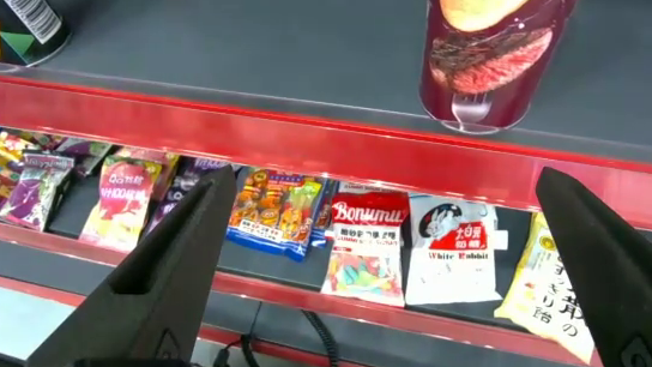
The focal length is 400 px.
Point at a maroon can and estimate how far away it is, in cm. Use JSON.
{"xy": [497, 17], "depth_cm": 14.8}
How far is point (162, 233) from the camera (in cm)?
9.2
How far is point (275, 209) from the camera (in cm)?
65.3
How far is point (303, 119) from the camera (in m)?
0.239
